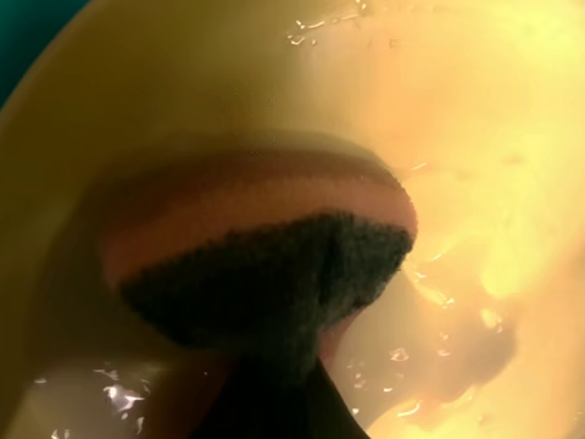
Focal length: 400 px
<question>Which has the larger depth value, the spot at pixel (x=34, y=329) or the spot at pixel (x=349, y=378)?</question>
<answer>spot at pixel (x=349, y=378)</answer>
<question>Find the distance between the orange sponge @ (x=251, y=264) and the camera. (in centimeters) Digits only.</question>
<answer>7.3</answer>
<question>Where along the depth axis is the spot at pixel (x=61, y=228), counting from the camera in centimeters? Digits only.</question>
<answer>7.4</answer>
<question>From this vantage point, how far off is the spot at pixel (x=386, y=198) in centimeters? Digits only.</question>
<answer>8.1</answer>
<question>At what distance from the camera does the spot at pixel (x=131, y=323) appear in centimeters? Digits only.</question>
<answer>8.2</answer>
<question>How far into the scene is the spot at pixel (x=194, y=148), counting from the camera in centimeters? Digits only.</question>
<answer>7.2</answer>
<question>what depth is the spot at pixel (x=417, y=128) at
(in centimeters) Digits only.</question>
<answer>7.8</answer>
